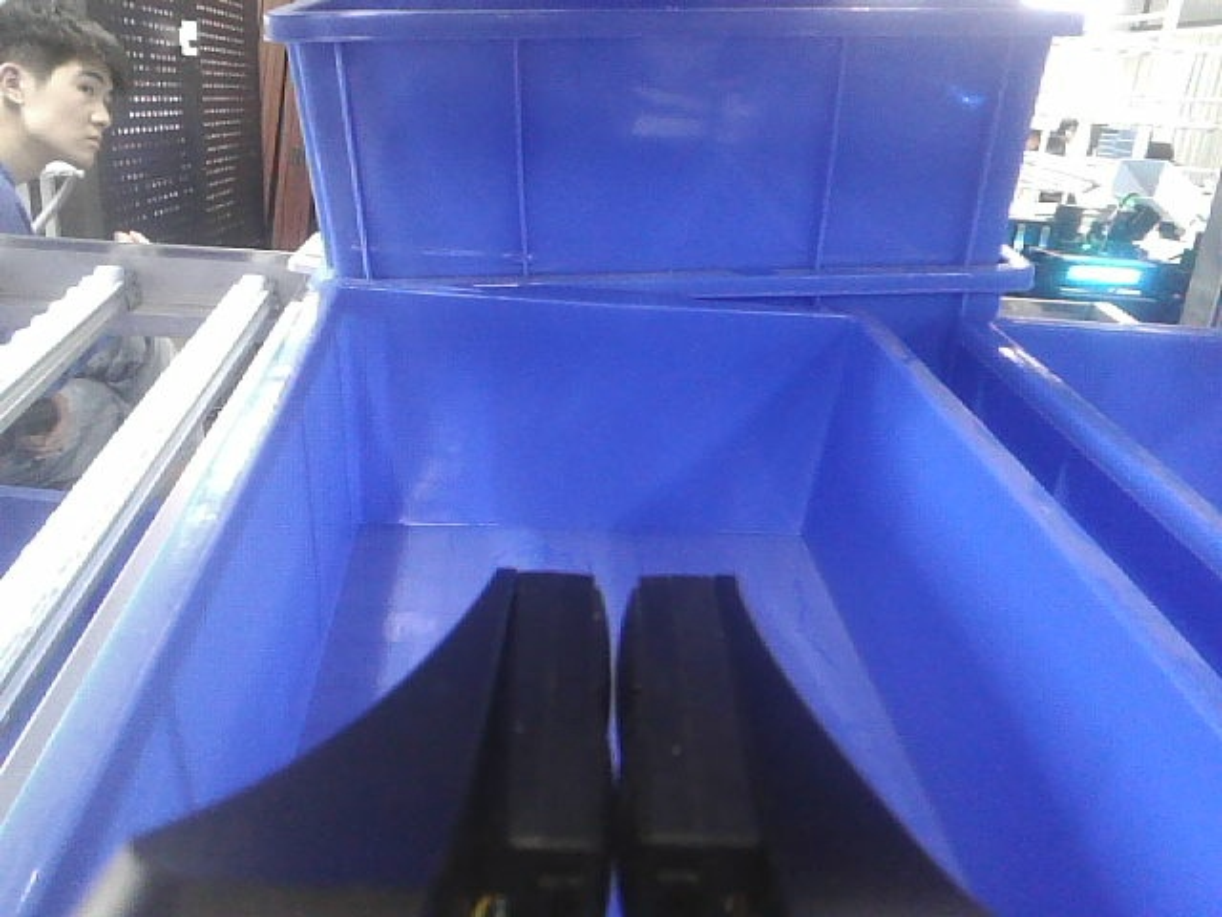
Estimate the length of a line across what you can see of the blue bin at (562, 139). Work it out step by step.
Physical size ≈ 43.8 cm
Opposite edges: (306, 139), (1024, 139)
Size in the image = 1024 − 306 = 718 px
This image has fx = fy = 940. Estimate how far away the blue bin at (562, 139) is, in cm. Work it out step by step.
Depth = focal length × physical size ÷ size in the image = 940 × 43.8 ÷ 718 = 57.3 cm
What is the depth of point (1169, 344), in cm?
64.9
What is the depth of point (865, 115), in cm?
57.9
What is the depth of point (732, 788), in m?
0.078
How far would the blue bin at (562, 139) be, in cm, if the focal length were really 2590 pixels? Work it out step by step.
Depth = focal length × physical size ÷ size in the image = 2590 × 43.8 ÷ 718 = 158.0 cm
